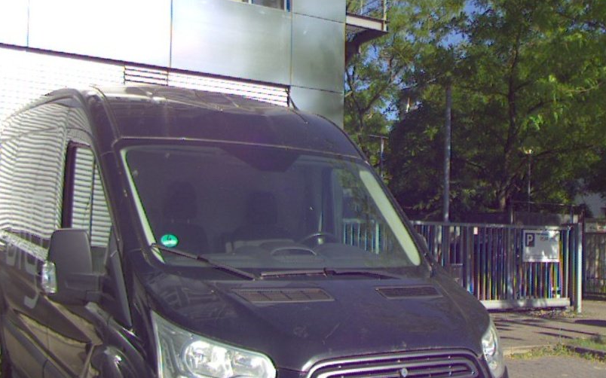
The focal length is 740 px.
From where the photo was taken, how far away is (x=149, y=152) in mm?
4724

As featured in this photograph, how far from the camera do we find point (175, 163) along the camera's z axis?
4970 mm

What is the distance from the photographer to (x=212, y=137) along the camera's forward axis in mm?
4233

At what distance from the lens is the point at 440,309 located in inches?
136

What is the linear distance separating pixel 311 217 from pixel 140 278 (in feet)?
7.04

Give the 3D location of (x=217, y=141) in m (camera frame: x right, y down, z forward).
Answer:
(-0.47, -0.25, 4.09)

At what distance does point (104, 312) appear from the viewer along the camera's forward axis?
3.40m

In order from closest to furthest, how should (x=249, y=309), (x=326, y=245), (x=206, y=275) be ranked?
1. (x=249, y=309)
2. (x=206, y=275)
3. (x=326, y=245)

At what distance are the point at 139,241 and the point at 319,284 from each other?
0.87 meters

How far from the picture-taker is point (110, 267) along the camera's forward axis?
3.38m

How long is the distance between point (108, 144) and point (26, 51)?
614 centimetres

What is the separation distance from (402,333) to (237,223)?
90.6 inches

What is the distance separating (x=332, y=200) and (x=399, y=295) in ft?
6.06

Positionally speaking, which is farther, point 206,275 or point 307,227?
point 307,227

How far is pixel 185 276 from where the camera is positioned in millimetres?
3105

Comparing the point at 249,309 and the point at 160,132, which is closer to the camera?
the point at 249,309

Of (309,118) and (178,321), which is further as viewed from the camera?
(309,118)

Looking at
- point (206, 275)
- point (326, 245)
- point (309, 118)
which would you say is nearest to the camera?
point (206, 275)

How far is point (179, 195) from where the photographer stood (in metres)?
4.97

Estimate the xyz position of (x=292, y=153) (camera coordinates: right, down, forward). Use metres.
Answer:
(-0.06, -0.20, 4.59)

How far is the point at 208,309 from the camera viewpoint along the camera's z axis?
9.62 ft

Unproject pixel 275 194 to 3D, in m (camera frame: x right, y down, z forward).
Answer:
(-0.20, 0.05, 5.41)

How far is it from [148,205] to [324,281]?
181cm
